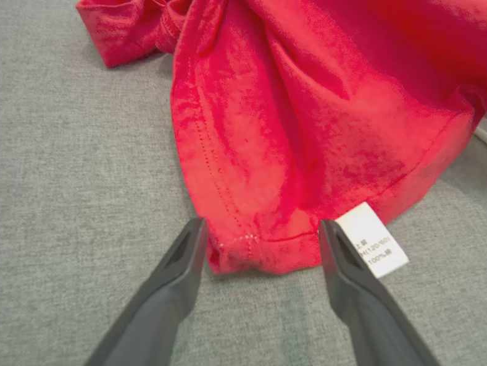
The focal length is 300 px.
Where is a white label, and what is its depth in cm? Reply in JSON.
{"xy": [371, 239], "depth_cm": 12.7}
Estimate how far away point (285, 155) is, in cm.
15.0
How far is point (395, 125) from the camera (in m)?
0.144
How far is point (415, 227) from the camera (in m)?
0.159
